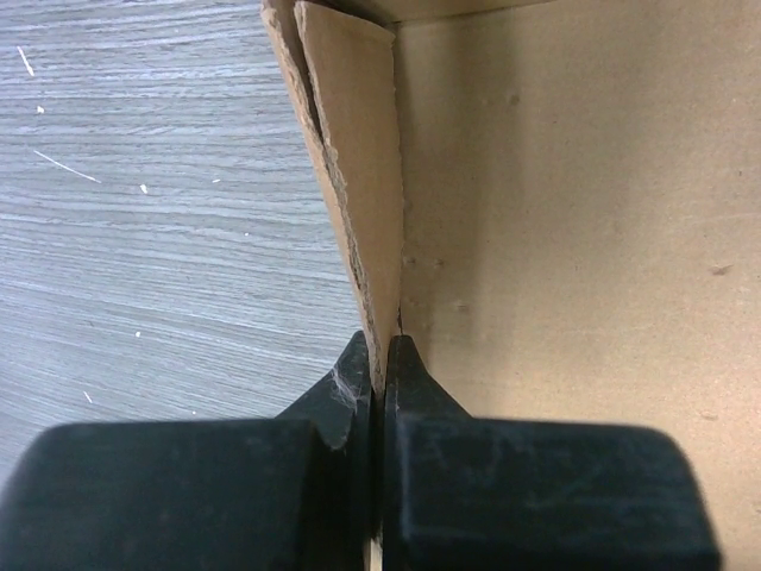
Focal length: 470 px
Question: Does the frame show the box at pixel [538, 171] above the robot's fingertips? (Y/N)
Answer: Y

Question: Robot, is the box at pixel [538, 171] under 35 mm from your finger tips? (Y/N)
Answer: N

